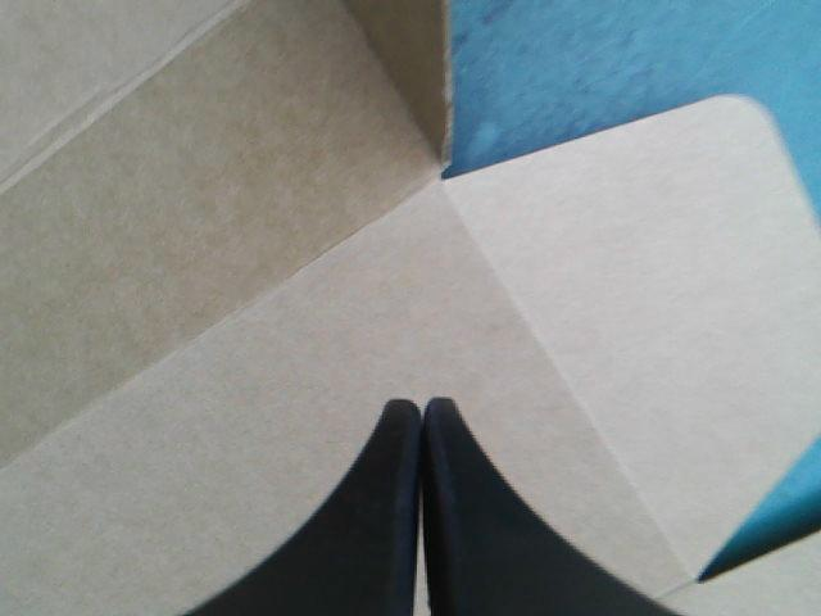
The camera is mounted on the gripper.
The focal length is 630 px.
> How far is it from the fingertips to the box at (x=258, y=322) in centimeters? Digits only.
11.2
